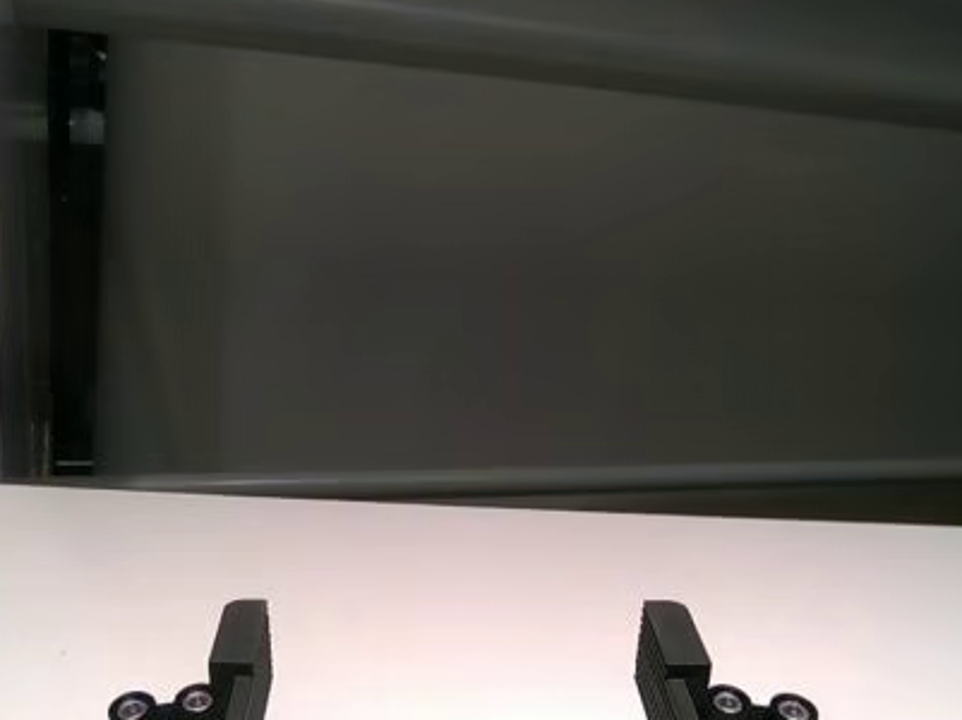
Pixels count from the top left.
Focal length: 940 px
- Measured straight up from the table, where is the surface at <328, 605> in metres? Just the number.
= 0.000
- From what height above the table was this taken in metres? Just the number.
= 0.224
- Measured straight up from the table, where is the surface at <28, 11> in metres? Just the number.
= 0.210
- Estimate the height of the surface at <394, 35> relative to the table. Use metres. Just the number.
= 0.219
